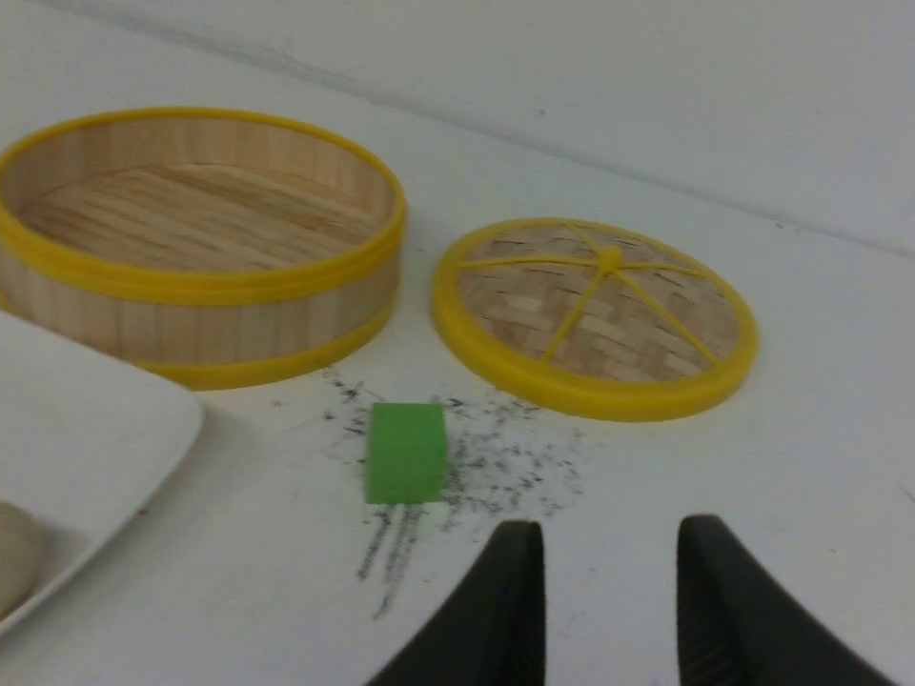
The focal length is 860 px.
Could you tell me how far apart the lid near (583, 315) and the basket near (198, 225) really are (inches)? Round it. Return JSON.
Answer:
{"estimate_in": 9}
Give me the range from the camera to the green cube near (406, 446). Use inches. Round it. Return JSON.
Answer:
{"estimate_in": 16}
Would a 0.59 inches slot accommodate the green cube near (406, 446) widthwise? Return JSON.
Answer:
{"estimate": false}
